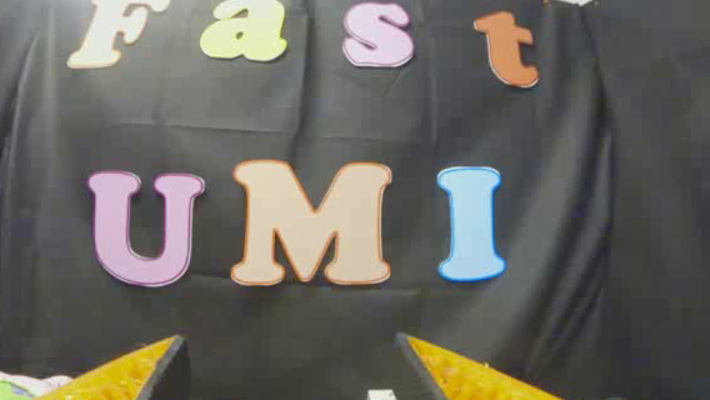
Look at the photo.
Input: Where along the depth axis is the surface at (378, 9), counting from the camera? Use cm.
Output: 109.1 cm
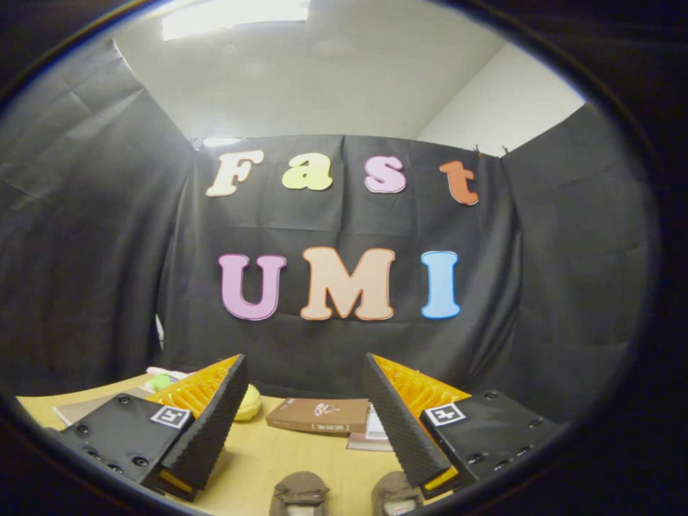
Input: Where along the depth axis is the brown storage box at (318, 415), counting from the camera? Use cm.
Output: 48.9 cm
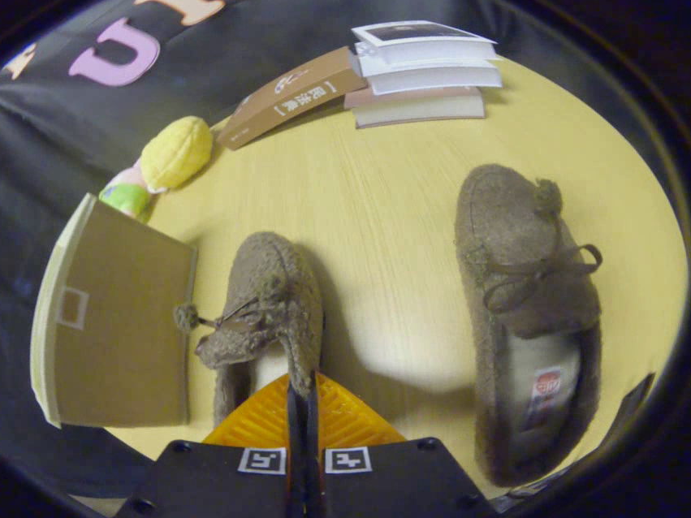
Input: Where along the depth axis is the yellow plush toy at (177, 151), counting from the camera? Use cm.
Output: 35.9 cm
